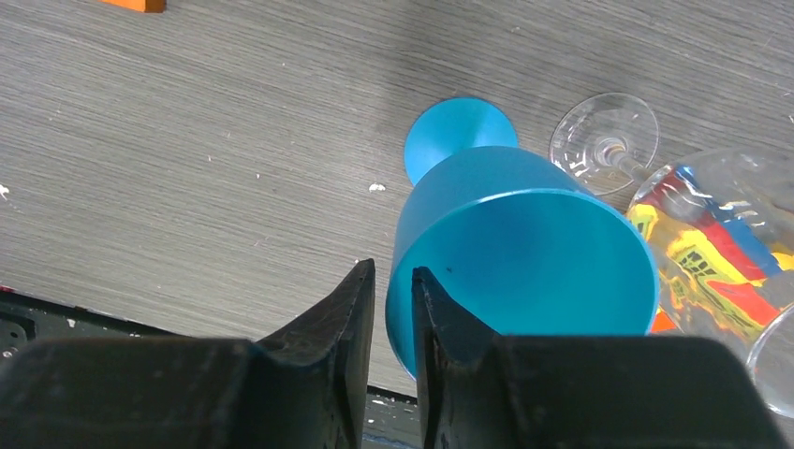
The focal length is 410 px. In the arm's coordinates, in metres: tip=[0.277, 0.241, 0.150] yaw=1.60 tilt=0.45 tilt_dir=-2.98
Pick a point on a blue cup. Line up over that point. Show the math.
Blue cup: pixel (533, 253)
Where the gripper would land: (390, 271)
Offset right in the picture ≈ 0.061 m
Offset up in the picture ≈ -0.008 m (measured parallel to the ground, though from here the point appears above the landing spot)
Picture right, in the arm's axes = (cos(yaw), sin(yaw)) = (cos(1.60), sin(1.60)) = (-0.029, 1.000)
Picture up, in the arm's axes = (-sin(yaw), cos(yaw)) = (-1.000, -0.029)
Move = offset right × picture right + offset up × picture up = 0.061 × (-0.029, 1.000) + (-0.008) × (-1.000, -0.029) = (0.006, 0.061) m
New position = tip + move = (0.277, 0.241) + (0.006, 0.061) = (0.283, 0.302) m
Length of the move = √(0.006² + 0.061²) = 0.061 m
Already lined up (within 0.02 m)? 0.061 ≥ 0.02, so no
